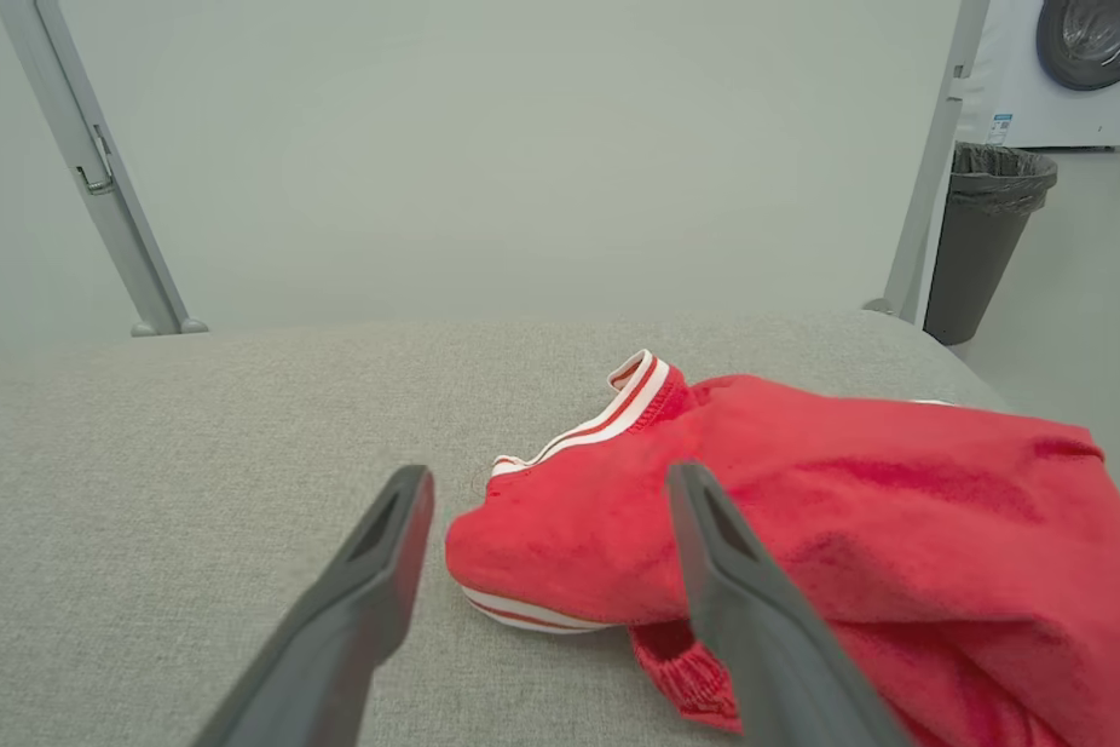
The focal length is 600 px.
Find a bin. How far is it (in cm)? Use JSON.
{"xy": [996, 237], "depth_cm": 85.3}
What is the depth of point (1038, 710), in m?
0.150
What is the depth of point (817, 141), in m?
0.611
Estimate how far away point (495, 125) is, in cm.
62.5
